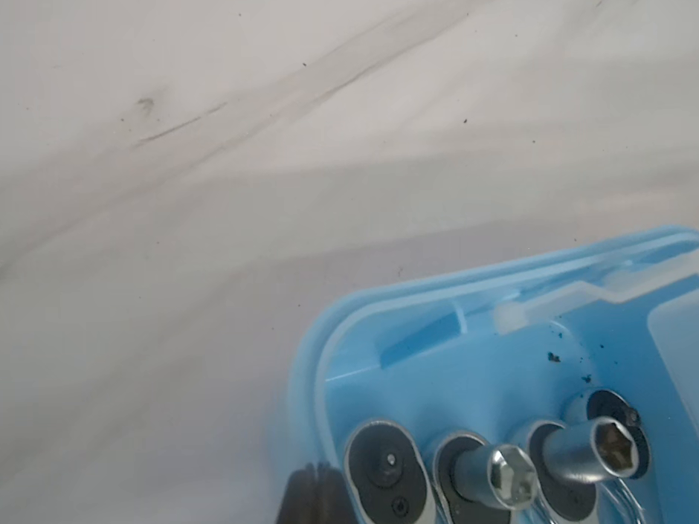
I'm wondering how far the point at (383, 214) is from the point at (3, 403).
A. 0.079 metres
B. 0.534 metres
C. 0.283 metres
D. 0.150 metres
D.
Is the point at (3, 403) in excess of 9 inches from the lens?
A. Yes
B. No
B.
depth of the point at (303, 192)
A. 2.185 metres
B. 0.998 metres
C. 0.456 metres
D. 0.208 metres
D.
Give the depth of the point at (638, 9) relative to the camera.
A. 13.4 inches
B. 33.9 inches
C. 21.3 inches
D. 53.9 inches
A.
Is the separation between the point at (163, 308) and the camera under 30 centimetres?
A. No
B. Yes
B.
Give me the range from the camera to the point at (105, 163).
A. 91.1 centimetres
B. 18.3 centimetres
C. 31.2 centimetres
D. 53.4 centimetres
B.
